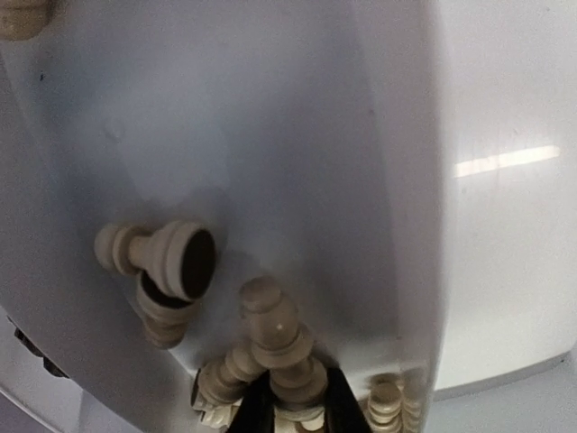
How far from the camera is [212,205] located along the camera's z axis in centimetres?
5.9

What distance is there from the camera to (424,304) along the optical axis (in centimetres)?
7.0

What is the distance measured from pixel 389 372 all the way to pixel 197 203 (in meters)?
0.079

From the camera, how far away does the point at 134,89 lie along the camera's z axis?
4.6 centimetres

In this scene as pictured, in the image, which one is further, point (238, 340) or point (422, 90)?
point (238, 340)

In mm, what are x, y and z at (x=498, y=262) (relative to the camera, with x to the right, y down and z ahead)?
(49, 9, 62)

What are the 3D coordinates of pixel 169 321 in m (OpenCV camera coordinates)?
(-0.028, 0.021, 0.060)

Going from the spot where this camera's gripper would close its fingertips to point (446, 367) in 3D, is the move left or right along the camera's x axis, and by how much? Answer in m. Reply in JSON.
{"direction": "right", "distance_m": 0.050}

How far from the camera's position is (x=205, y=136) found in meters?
0.051

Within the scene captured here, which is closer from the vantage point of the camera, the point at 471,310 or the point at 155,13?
the point at 155,13

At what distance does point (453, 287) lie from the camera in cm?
6.7

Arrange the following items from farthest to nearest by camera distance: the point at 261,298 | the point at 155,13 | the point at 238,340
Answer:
the point at 238,340 > the point at 261,298 > the point at 155,13

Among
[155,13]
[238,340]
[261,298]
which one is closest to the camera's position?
[155,13]

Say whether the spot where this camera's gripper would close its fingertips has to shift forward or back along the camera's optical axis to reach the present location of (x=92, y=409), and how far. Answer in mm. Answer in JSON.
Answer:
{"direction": "forward", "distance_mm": 29}

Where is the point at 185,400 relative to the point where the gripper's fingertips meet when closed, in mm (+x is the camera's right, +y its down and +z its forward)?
(-42, 12, 1)

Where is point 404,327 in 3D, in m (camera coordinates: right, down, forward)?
(0.029, 0.027, 0.075)

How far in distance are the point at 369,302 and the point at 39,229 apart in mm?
82

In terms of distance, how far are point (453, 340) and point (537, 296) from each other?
0.029 m

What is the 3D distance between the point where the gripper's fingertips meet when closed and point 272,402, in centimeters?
2.3

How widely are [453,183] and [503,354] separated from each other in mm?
76

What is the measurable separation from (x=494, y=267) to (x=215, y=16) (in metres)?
0.078

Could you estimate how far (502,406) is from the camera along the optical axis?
0.086 m

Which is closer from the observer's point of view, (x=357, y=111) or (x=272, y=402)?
(x=357, y=111)

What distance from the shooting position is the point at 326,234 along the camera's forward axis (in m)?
0.061

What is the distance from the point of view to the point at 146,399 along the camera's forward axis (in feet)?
0.254

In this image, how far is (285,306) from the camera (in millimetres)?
62

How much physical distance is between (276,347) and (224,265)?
0.022 metres
